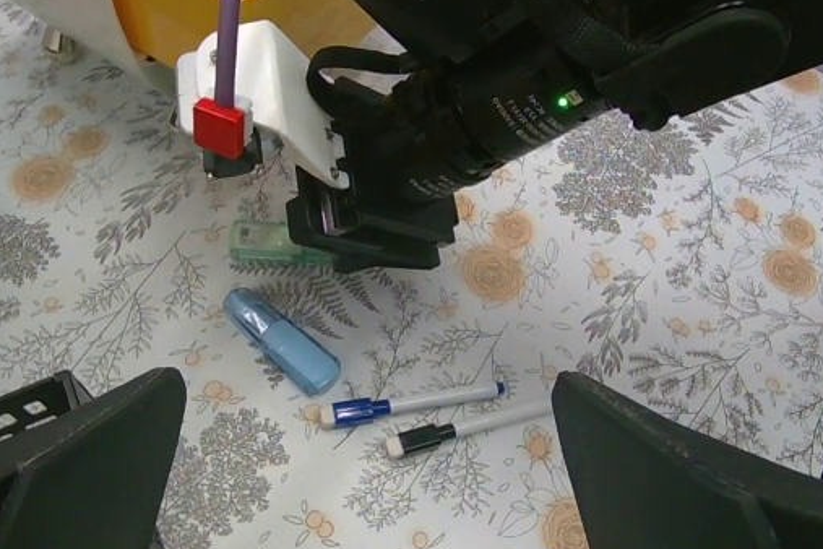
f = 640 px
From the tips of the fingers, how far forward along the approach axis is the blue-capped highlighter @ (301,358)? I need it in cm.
Around 13.4 cm to go.
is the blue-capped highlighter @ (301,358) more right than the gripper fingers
No
